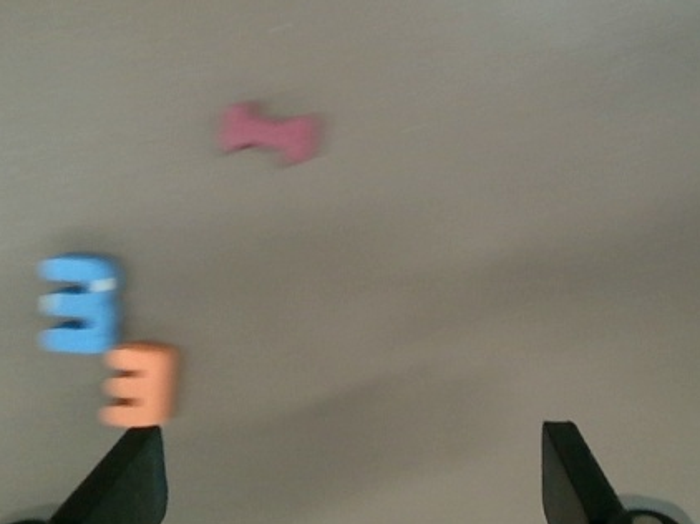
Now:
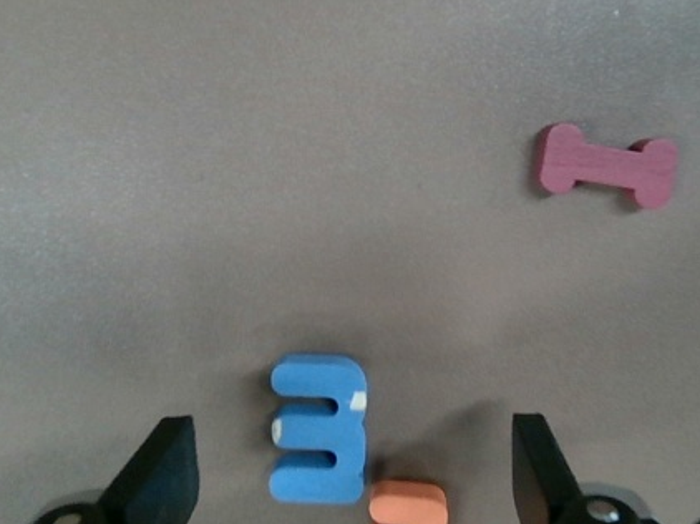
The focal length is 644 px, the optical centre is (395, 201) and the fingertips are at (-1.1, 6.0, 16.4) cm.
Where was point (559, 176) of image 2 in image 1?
[236, 140]
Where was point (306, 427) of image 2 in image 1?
[67, 301]
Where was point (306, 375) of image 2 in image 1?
[66, 267]
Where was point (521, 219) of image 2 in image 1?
[212, 168]
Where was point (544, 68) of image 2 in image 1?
[225, 66]
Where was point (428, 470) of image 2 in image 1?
[161, 335]
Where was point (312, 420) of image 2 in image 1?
[71, 297]
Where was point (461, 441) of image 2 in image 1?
[183, 316]
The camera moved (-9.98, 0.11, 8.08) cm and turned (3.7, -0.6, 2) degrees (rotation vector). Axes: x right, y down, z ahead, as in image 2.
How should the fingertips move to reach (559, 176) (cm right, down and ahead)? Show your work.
Match in image 1: (236, 140)
Lens distortion: small
Corrected for the turn = (236, 140) rotated by (-3.7, 0.6, -2) degrees = (242, 187)
Parallax in x = 242 − 559 = -317 px
Pixels from centre = 242 − 395 = -153 px
Depth = (focal length × move right − pixels from centre × move ahead) ÷ parallax = (644 × (-9.98) − (-153) × 8.08) ÷ (-317) = (-6427.12 − (-1236.24)) ÷ (-317) = -5190.88 ÷ (-317) = 16.4 cm
Right of the camera = (x − centre x) × depth ÷ focal length = (559 − 395) × 16.4 ÷ 644 = 4.2 cm
Down from the camera = (y − centre y) × depth ÷ focal length = (176 − 201) × 16.4 ÷ 644 = -0.6 cm
Offset = (right, down, depth) − fingertips = (4.2, -0.6, 16.4) − (-1.1, 6.0, 16.4) = (5.3, -6.6, 0.0) cm
Is that point where the fingertips would close? no
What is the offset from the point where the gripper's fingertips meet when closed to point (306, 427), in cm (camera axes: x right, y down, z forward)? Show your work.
Match in image 1: (67, 301)
Lens distortion: small
Corrected for the turn = (67, 301) rotated by (-3.7, 0.6, -2) degrees = (76, 355)
Parallax in x = 76 − 306 = -230 px
Pixels from centre = 76 − 395 = -319 px
Depth = (focal length × move right − pixels from centre × move ahead) ÷ parallax = (644 × (-9.98) − (-319) × 8.08) ÷ (-230) = (-6427.12 − (-2577.52)) ÷ (-230) = -3849.6 ÷ (-230) = 16.7 cm
Right of the camera = (x − centre x) × depth ÷ focal length = (306 − 395) × 16.7 ÷ 644 = -2.3 cm
Down from the camera = (y − centre y) × depth ÷ focal length = (427 − 201) × 16.7 ÷ 644 = 5.9 cm
Offset = (right, down, depth) − fingertips = (-2.3, 5.9, 16.7) − (-1.1, 6.0, 16.4) = (-1.2, -0.1, 0.3) cm
Is that point where the fingertips would close? yes
